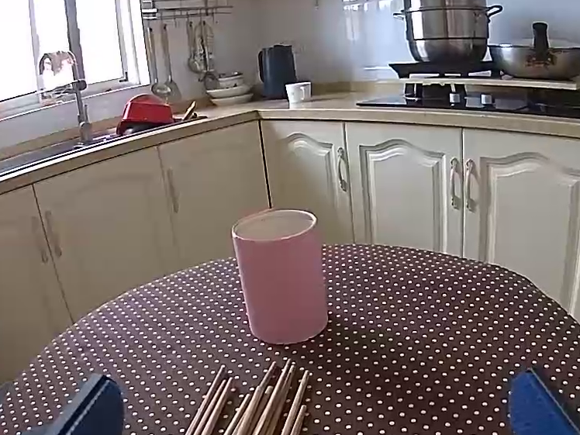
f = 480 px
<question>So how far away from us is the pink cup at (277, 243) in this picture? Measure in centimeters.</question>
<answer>41.4 centimeters</answer>
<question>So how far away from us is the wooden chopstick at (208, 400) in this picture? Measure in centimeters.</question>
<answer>38.1 centimeters</answer>
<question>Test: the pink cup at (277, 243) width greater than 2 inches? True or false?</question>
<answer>true</answer>
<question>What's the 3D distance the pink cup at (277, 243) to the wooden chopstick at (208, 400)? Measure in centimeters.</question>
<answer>14.8 centimeters</answer>
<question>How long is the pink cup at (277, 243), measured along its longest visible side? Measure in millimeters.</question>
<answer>134 millimeters</answer>
